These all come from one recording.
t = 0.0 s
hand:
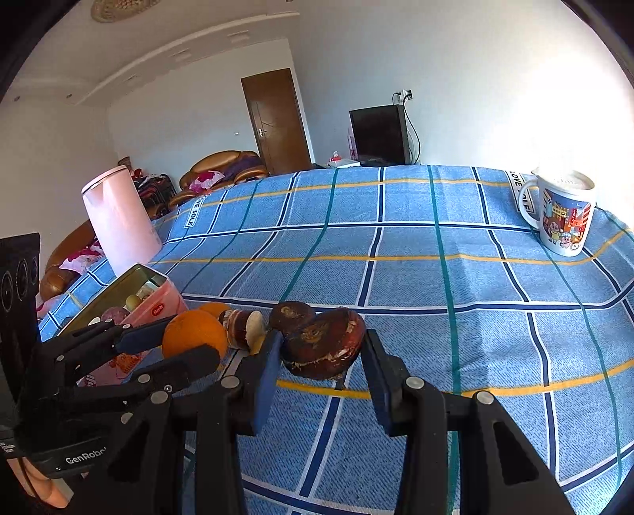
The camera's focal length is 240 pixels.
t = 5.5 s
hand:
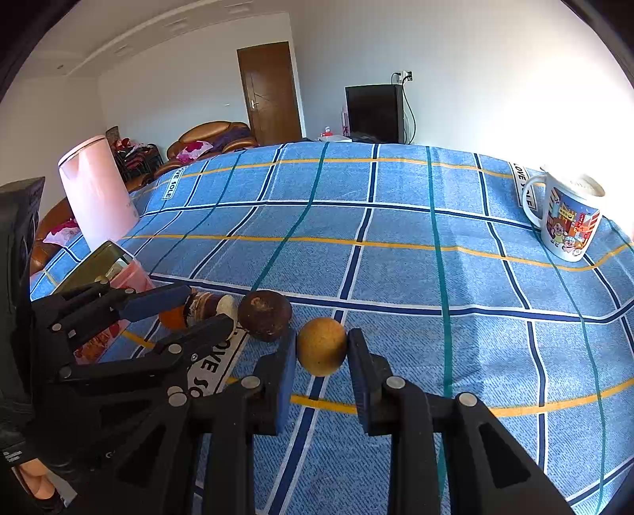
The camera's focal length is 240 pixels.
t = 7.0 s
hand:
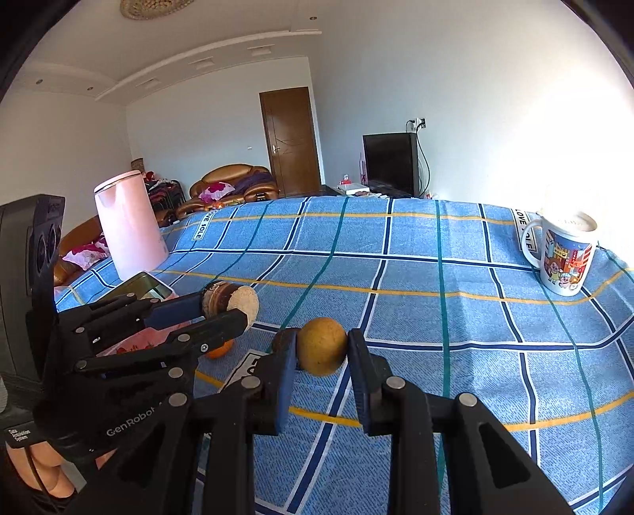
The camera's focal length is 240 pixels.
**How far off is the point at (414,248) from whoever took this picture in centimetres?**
~32.6cm

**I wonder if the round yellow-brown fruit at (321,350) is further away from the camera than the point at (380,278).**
No

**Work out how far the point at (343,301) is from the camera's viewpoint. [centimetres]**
~26.4cm

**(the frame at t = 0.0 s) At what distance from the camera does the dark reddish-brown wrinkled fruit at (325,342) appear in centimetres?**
~10.2cm

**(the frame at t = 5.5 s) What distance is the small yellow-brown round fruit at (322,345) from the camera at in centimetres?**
~10.9cm

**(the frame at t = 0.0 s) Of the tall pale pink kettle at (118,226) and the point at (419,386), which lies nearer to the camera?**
The point at (419,386)

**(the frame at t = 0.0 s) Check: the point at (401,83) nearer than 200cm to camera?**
Yes

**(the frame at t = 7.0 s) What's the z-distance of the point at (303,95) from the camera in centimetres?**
~350.8cm

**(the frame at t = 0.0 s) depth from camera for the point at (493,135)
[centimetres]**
~79.4cm

